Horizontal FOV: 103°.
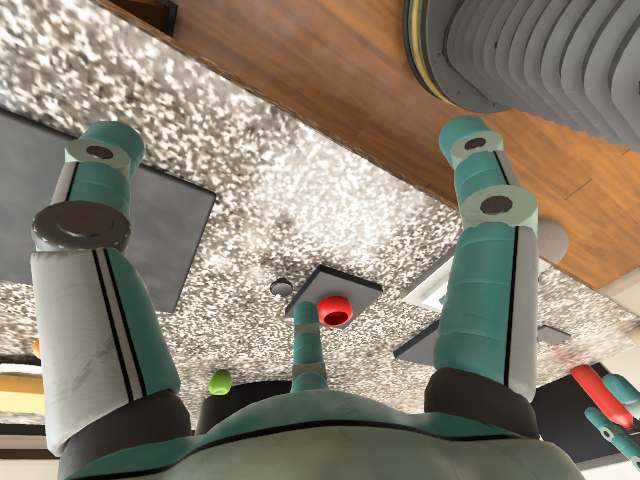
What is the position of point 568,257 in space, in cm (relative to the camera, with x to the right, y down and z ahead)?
(165.9, 11.7, 168.5)

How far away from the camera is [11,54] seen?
0.693 ft

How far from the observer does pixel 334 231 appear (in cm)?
36.7

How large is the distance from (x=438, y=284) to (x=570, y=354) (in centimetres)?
69.4

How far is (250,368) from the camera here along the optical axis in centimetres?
61.1

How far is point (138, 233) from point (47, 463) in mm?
1802

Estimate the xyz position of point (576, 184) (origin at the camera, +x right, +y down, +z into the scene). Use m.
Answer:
(1.326, -0.287, 1.305)

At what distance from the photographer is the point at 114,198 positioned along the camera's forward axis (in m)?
0.07

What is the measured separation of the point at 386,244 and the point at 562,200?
156.4 cm

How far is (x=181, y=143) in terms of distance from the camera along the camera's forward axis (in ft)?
0.88

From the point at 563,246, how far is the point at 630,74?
62.95 inches

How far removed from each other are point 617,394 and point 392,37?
3.336 ft

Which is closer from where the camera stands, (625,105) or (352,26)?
(625,105)

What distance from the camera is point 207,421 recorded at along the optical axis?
0.64 metres

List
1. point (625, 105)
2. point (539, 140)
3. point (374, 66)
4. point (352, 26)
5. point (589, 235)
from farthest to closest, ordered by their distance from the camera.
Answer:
point (589, 235), point (539, 140), point (374, 66), point (352, 26), point (625, 105)

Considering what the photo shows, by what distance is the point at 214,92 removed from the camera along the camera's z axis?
0.24m

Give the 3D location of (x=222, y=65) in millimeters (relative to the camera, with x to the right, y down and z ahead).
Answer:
(-325, -581, 841)

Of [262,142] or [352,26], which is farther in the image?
[352,26]

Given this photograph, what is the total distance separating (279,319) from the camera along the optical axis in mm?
493

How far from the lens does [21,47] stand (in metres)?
0.21

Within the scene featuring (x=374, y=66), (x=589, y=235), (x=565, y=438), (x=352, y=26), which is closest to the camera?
(x=352, y=26)

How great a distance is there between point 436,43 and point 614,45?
0.44 metres

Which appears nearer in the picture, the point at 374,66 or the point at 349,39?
the point at 349,39
